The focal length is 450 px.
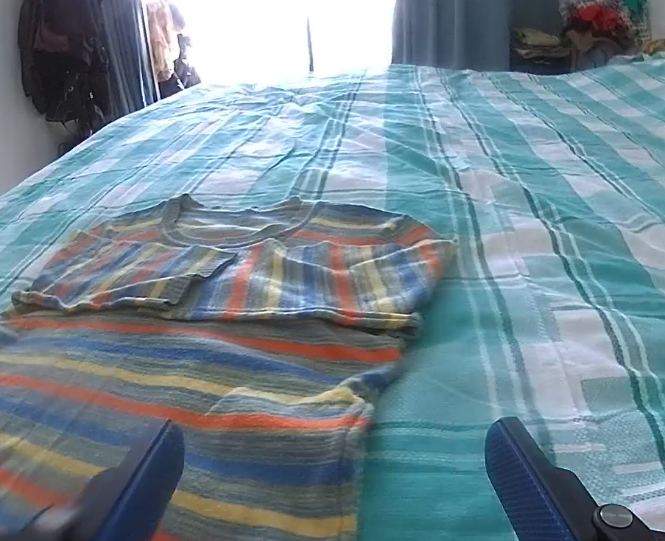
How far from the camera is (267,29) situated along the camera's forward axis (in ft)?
8.964

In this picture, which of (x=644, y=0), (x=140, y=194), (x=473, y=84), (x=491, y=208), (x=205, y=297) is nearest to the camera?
(x=205, y=297)

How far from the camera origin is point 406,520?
0.601ft

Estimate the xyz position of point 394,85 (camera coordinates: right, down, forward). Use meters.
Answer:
(0.176, -0.533, 1.220)

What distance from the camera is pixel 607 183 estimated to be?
1.856 ft

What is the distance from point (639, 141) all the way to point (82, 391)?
0.992 meters

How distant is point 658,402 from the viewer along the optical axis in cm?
22.8

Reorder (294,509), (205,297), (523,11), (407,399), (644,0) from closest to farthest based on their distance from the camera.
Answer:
(294,509) < (407,399) < (205,297) < (644,0) < (523,11)

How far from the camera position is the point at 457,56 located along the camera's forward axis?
80.10 inches

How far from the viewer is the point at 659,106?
2.930ft

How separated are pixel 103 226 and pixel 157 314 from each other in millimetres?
260

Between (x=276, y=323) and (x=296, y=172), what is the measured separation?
33.5cm

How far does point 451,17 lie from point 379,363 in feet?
7.314

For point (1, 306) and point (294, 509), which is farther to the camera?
point (1, 306)

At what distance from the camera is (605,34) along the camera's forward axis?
170.9 cm

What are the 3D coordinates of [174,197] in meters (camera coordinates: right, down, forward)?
(-0.210, -0.100, 0.575)

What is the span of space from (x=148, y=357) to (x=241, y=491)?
0.137 m

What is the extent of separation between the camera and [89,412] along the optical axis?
0.246 metres

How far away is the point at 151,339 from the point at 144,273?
113mm

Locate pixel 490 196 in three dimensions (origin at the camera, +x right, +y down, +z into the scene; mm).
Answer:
(188, -90, 514)

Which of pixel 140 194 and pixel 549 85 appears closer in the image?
pixel 140 194

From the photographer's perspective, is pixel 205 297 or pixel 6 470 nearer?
pixel 6 470

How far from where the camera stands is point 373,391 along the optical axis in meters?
0.258
